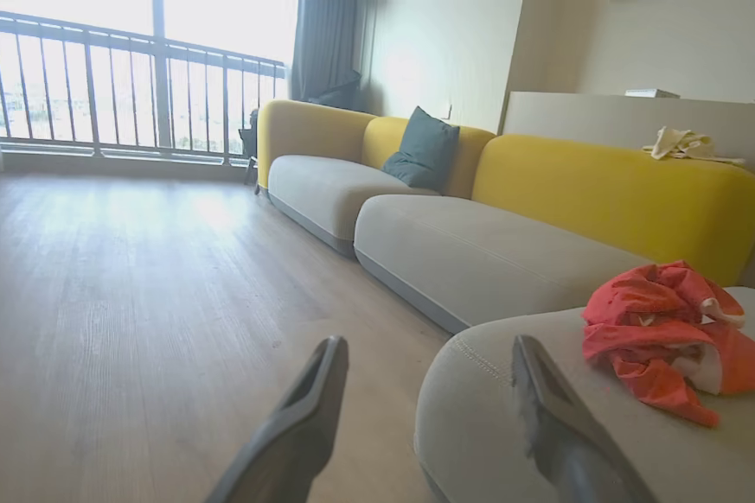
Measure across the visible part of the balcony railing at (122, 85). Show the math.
Actual size ~ 72.7 cm
Endpoints: (113, 148), (131, 33)
Size in the image = sqrt((131 - 113)**2 + (148 - 33)**2) = 116 px
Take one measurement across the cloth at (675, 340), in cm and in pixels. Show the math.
Actual size ~ 20.7 cm
Endpoints: (604, 284), (741, 391)
Size in the image = sqrt((741 - 604)**2 + (391 - 284)**2) = 174 px
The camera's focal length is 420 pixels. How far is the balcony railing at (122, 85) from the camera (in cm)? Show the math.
Distance from the camera = focal length * actual size / size in the image = 420 * 72.7 / 116 = 263.2 cm
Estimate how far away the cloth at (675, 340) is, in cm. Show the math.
Distance from the camera = focal length * actual size / size in the image = 420 * 20.7 / 174 = 50.0 cm
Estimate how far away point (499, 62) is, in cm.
206.6
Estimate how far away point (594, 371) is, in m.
0.54
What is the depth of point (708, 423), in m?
0.45
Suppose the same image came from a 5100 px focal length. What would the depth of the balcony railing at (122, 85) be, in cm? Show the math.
Distance from the camera = focal length * actual size / size in the image = 5100 * 72.7 / 116 = 3196.3 cm
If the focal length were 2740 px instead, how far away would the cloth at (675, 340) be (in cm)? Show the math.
Distance from the camera = focal length * actual size / size in the image = 2740 * 20.7 / 174 = 326.0 cm
